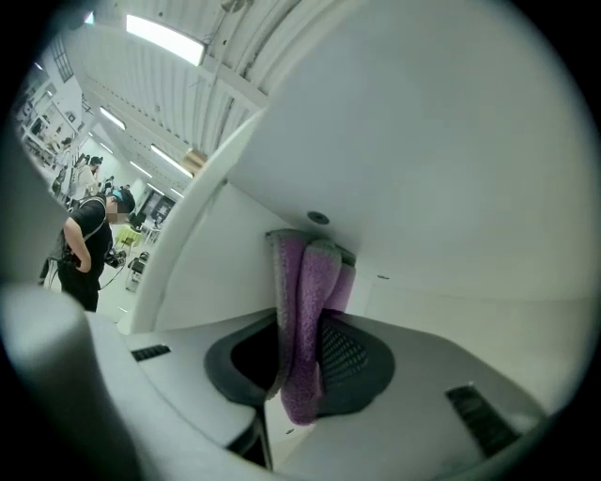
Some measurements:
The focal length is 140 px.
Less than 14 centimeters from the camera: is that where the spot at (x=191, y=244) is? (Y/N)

Y

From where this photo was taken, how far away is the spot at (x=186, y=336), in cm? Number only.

4.7

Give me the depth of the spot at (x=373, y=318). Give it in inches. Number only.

7.4

